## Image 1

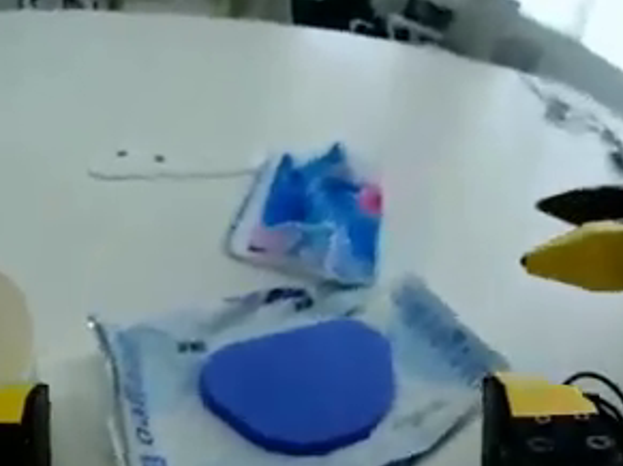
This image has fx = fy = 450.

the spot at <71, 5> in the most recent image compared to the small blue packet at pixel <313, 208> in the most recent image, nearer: The small blue packet at pixel <313, 208> in the most recent image.
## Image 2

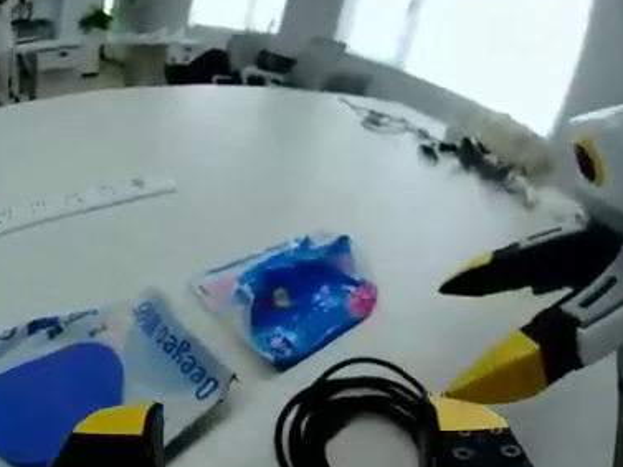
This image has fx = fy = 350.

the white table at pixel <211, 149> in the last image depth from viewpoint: 20.8 inches.
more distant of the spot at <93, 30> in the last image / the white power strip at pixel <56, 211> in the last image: The spot at <93, 30> in the last image.
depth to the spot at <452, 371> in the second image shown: 10.4 inches.
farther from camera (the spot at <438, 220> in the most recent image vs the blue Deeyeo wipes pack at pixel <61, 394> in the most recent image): The spot at <438, 220> in the most recent image.
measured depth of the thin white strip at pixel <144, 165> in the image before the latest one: 14.2 inches.
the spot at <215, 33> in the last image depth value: 128.6 inches.
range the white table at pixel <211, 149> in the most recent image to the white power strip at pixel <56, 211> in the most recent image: 10.9 inches.
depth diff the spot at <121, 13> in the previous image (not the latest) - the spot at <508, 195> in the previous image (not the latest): 8.7 inches.
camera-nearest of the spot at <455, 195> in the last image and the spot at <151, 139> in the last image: The spot at <151, 139> in the last image.
